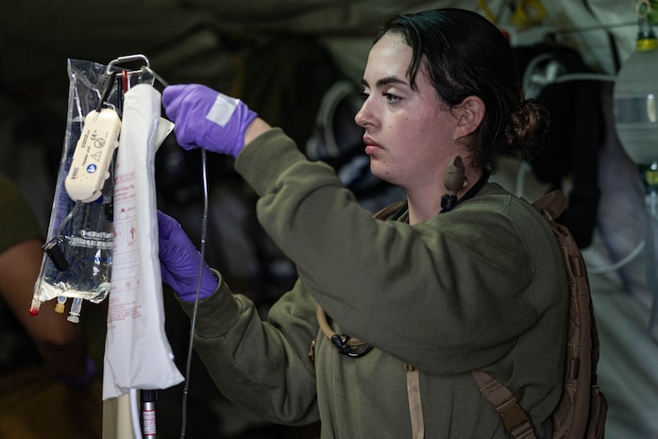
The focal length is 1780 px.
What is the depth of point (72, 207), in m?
2.16
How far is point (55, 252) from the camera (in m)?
2.12
